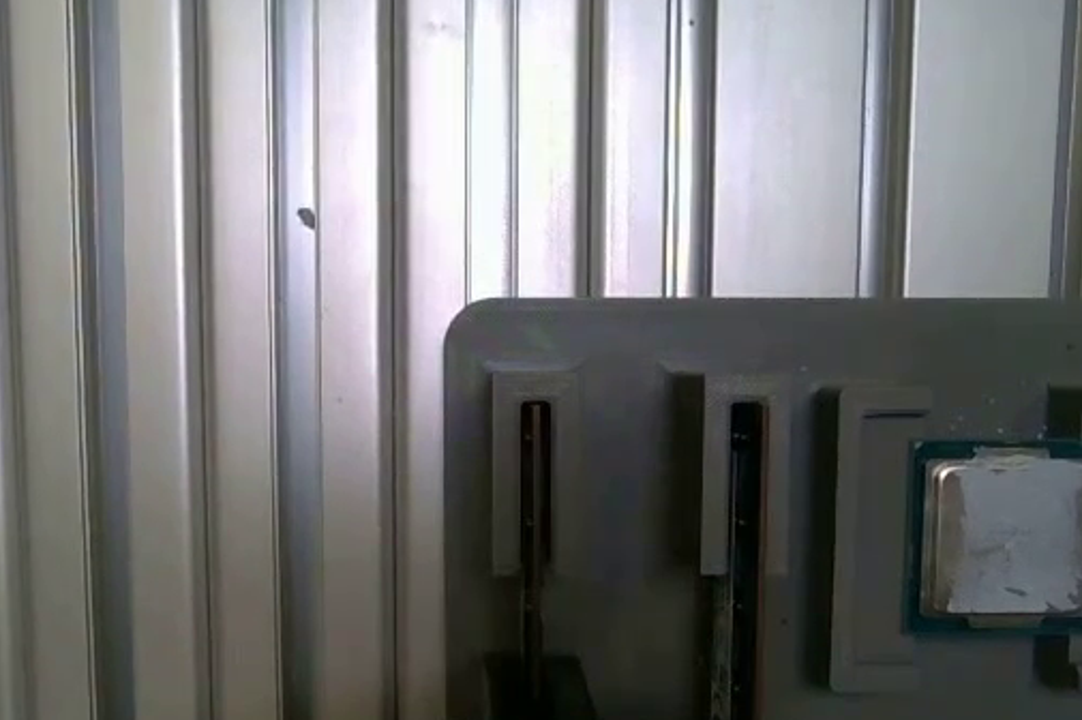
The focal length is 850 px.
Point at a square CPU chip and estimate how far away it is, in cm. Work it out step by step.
Pixel: (1003, 515)
Edge pixels: (1002, 631), (1008, 445)
Size in pixels = √((1008 - 1002)² + (631 - 445)²) = 186 px
True size ≈ 3.5 cm
Depth = focal length × true size / size in pixels = 850 × 3.5 / 186 = 16.0 cm
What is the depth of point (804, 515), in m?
0.164
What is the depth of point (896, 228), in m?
0.169
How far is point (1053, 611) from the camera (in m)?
0.157
